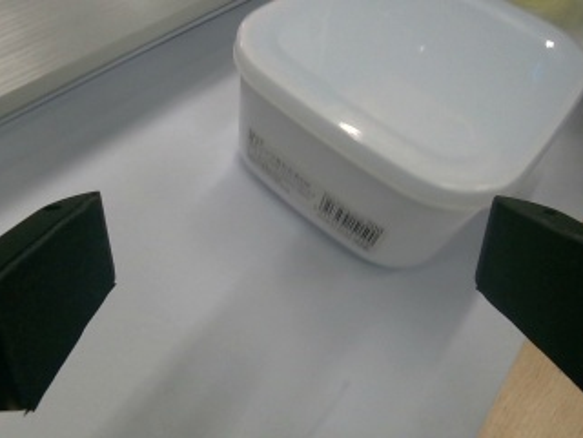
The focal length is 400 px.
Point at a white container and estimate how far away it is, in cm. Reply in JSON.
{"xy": [410, 95], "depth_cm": 13.9}
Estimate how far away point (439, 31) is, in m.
0.160
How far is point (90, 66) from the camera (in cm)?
20.4
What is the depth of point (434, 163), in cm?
12.2
